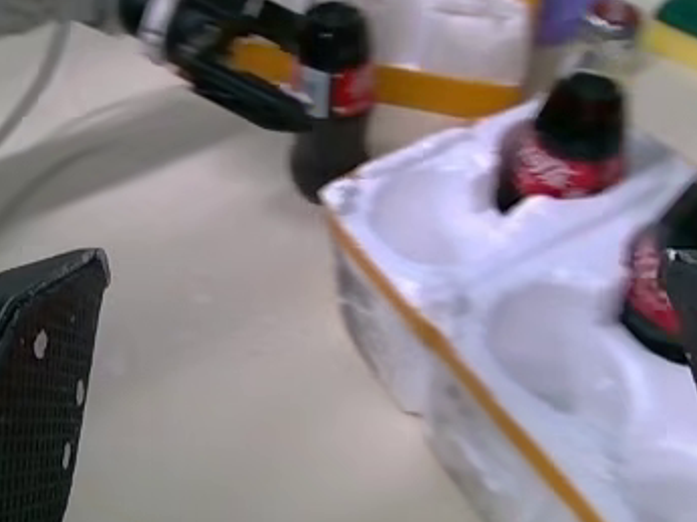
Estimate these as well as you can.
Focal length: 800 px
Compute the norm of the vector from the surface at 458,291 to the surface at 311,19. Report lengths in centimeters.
18.7 cm.
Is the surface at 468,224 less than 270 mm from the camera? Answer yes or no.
No.
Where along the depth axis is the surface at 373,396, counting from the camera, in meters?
0.437 m.
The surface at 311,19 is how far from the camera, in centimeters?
44.9 cm.
